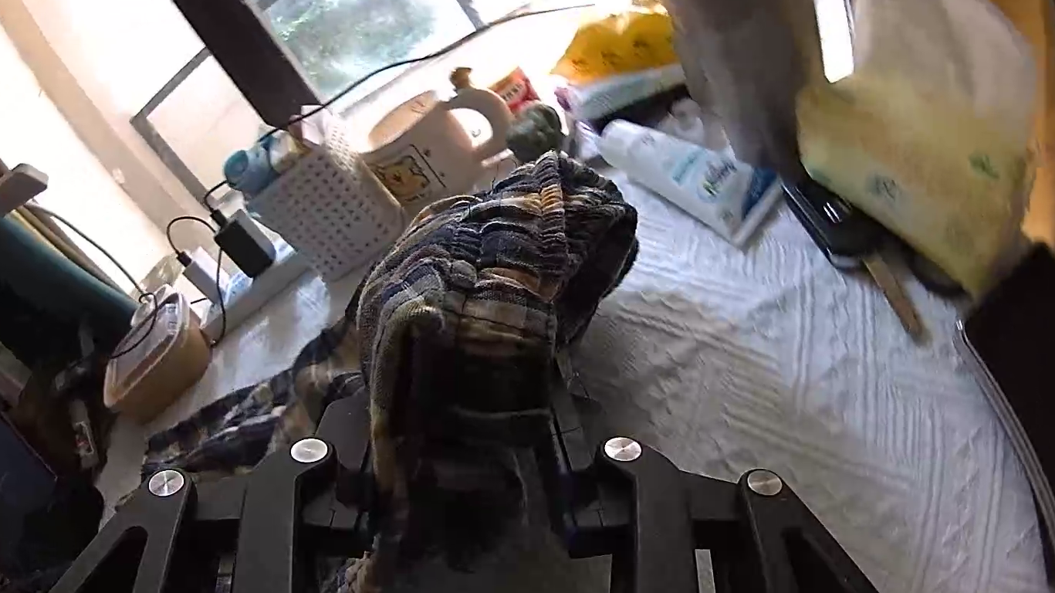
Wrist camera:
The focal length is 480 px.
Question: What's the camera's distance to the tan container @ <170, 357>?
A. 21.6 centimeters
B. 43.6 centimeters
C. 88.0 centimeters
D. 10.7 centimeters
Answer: B. 43.6 centimeters

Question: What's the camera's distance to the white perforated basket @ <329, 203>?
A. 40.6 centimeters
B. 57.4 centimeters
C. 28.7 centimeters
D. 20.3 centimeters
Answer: A. 40.6 centimeters

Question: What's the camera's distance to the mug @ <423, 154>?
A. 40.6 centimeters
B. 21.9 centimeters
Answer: A. 40.6 centimeters

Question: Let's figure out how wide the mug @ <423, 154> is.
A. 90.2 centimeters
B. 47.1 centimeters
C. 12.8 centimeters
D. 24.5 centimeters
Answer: C. 12.8 centimeters

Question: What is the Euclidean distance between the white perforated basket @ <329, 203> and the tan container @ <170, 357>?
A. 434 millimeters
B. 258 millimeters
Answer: B. 258 millimeters

